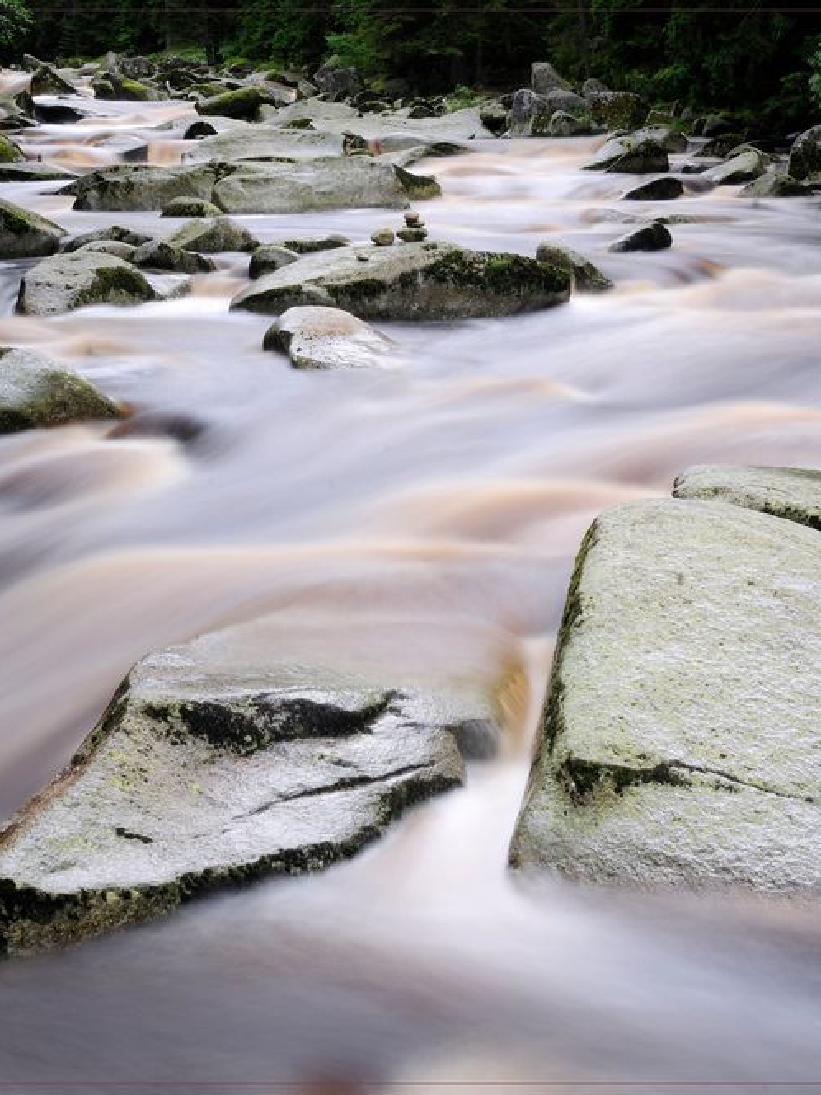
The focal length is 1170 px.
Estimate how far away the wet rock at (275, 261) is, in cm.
887.5
